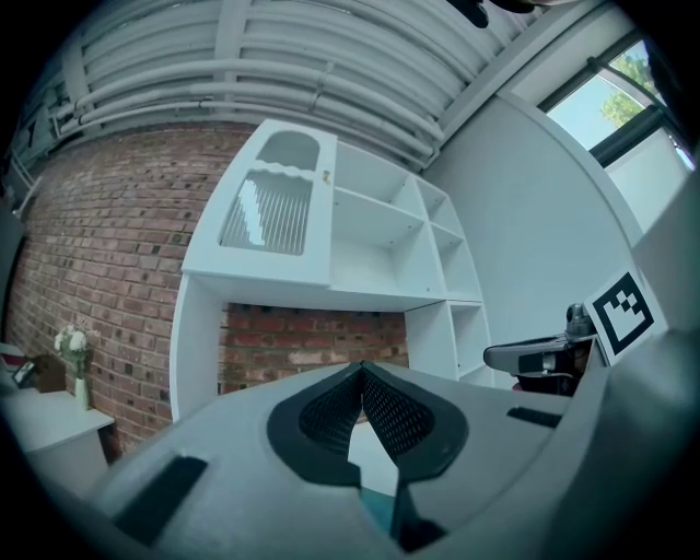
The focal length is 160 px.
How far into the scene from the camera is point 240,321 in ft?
1.608

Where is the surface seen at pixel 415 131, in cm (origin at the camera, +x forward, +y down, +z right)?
(119.7, -139.2, 57.6)

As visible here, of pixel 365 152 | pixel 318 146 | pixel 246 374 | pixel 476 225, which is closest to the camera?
pixel 246 374

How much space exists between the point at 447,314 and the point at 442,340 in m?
0.091

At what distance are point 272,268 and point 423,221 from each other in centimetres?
56.8

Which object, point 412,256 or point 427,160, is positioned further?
point 427,160

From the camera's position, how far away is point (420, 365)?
1.841 feet

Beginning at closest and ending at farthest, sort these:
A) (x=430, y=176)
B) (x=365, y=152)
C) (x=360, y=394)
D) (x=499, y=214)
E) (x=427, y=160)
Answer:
(x=360, y=394) → (x=365, y=152) → (x=499, y=214) → (x=427, y=160) → (x=430, y=176)

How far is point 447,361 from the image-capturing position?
18.08 inches

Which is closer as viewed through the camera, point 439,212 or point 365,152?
point 365,152

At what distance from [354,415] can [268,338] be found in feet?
1.723

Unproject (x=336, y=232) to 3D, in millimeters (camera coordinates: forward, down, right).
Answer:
(651, -190, -71)

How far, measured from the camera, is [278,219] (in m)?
0.339

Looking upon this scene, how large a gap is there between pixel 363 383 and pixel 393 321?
677mm

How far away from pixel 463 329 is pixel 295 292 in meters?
0.737

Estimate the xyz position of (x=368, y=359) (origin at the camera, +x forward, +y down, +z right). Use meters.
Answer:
(0.633, 0.326, 0.058)

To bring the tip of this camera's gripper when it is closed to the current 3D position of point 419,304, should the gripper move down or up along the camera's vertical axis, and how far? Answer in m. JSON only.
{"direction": "down", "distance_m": 0.035}

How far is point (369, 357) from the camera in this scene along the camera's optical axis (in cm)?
63.8

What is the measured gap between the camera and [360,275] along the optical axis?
672 mm

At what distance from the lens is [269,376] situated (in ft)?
1.545

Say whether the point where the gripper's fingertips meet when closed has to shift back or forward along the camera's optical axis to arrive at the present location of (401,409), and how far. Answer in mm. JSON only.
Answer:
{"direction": "back", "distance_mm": 44}

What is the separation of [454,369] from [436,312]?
7.70 inches

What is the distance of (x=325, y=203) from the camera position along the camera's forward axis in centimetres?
39.7

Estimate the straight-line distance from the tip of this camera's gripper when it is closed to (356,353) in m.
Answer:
0.566

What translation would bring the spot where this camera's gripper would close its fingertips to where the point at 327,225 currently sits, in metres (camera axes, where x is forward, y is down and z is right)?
(0.267, -0.180, -0.070)

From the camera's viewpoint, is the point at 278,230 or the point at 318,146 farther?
the point at 318,146

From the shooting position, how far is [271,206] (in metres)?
0.342
